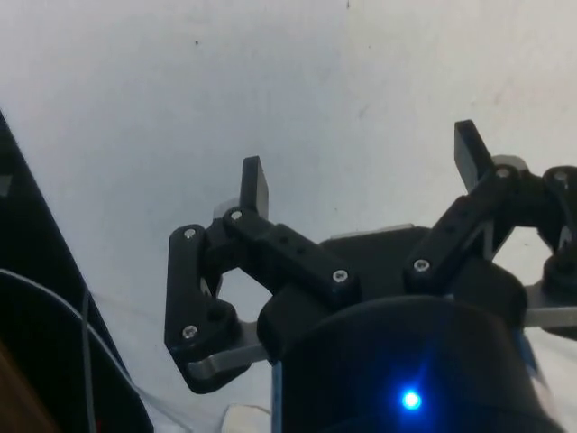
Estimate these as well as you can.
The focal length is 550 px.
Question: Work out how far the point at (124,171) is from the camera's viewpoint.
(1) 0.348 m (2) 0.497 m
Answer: 2

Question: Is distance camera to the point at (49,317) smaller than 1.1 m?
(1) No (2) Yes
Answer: 2

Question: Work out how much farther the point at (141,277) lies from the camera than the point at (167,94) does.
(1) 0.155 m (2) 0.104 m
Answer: 1

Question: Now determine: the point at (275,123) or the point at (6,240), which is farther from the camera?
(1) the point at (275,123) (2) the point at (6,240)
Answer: 2

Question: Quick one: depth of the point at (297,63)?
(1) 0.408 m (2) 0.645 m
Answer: 1

